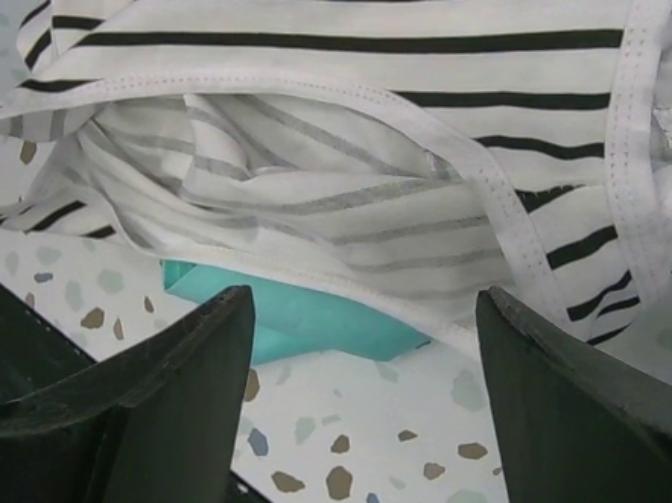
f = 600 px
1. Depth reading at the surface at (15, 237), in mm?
390
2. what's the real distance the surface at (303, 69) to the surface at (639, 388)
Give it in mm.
173
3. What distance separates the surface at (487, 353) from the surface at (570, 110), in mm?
78
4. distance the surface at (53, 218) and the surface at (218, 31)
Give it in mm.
132
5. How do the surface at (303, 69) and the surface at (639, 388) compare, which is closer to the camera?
surface at (639, 388)
